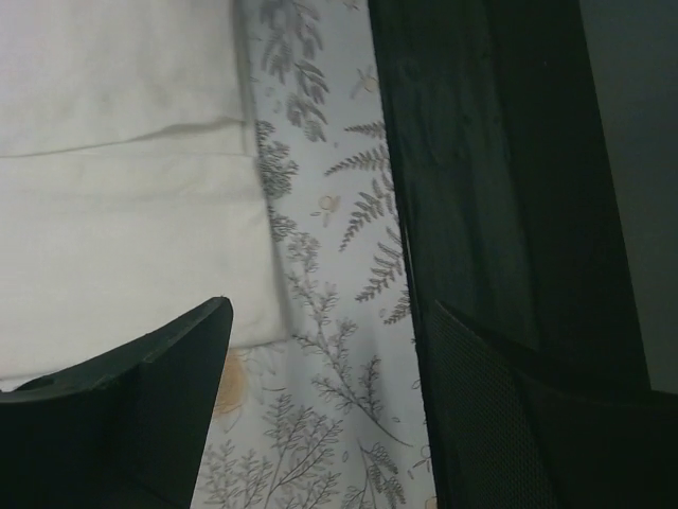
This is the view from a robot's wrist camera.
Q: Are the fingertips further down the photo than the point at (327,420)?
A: No.
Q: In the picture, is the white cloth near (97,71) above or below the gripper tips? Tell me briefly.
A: The white cloth near (97,71) appears above the gripper tips in the picture.
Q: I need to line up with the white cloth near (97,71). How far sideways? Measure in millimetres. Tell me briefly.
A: Should be 133 mm to the left.
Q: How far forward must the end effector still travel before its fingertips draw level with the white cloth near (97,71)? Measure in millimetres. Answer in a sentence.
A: It's 150 mm.
